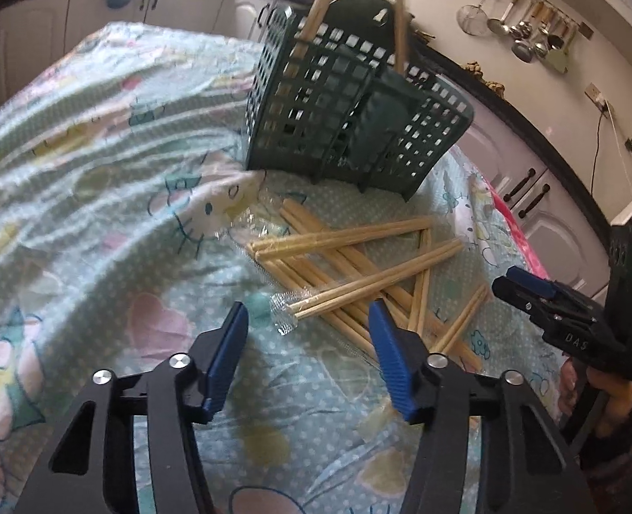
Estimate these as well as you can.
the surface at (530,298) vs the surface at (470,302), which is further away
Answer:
the surface at (470,302)
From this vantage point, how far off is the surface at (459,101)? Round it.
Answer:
around 20 centimetres
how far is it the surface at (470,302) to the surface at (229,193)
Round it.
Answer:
around 20 centimetres
